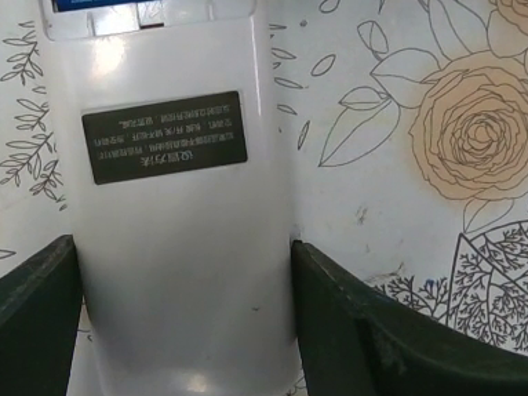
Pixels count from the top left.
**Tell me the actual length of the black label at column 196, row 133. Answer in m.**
0.037 m

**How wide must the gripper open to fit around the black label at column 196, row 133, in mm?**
17 mm

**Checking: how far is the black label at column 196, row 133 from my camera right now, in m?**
0.129 m

